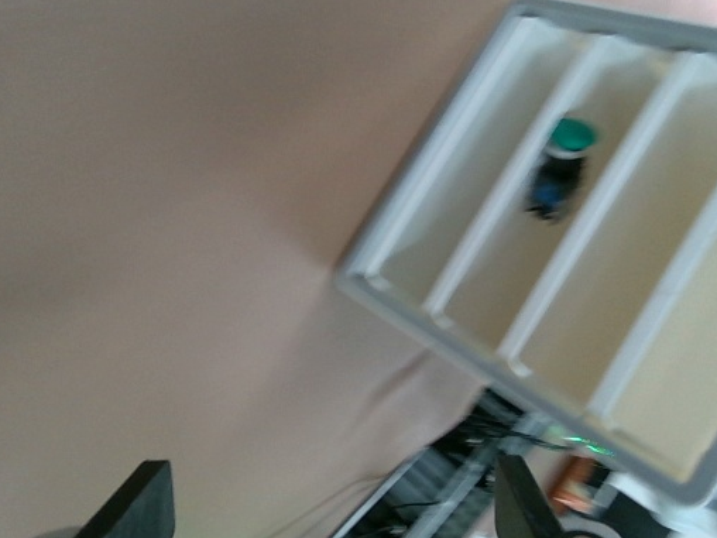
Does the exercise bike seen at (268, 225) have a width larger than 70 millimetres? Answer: Not in view
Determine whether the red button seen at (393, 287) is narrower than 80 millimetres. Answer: No red button visible
For my lab report, what is the width of the small green-capped push button seen at (561, 163) in mm? Number only. Answer: 35
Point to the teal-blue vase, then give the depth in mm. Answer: Not in frame
